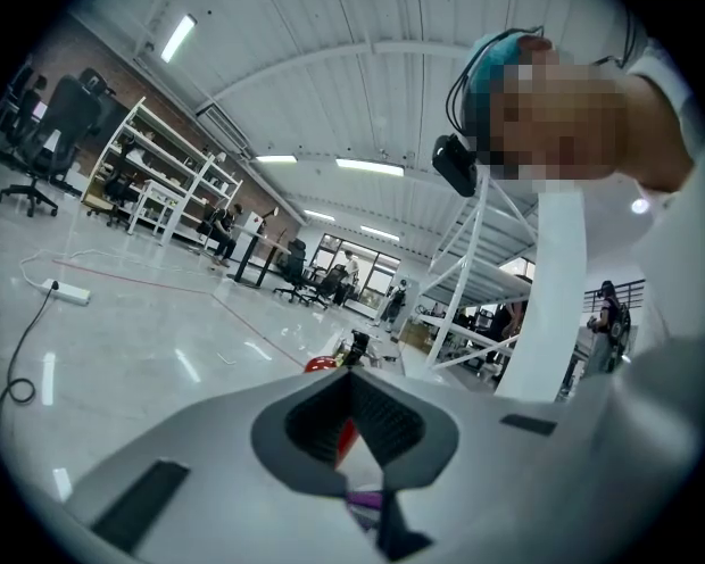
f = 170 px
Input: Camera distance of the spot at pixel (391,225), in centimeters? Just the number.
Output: 448.4
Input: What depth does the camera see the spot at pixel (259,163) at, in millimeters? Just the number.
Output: 3824
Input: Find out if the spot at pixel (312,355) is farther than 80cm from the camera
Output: Yes
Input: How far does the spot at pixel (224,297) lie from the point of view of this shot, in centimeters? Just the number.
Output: 135.2
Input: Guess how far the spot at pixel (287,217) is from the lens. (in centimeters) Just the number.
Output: 563.8
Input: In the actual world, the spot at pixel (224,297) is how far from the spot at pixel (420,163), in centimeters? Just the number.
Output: 318.8
